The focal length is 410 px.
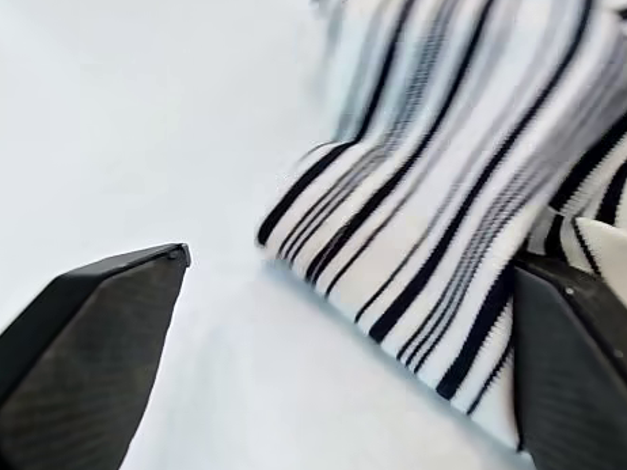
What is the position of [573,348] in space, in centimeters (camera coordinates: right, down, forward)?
(4.0, 1.7, 6.0)

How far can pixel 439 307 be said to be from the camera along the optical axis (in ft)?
0.283

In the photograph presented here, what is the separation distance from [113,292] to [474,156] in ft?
0.264

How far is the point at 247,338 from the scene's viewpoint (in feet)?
0.359

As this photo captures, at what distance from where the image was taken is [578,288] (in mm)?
66

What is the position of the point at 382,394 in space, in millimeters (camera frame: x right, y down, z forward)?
(16, 37, 94)

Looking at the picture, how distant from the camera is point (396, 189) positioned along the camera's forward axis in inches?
4.02

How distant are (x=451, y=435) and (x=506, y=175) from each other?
0.058 meters

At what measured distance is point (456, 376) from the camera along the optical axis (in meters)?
0.082

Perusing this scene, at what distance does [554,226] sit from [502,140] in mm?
23

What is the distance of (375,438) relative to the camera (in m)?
0.092

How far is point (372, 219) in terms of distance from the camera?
0.101 m

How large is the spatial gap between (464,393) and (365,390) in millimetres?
24

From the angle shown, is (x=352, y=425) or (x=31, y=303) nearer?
(x=31, y=303)

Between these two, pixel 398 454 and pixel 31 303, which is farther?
pixel 398 454

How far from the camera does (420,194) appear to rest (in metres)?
0.099

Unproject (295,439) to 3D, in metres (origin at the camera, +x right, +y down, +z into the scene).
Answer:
(-0.004, 0.048, 0.097)

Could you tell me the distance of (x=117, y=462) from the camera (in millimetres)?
74

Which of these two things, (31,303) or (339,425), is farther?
(339,425)

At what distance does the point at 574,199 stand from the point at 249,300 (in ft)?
0.274
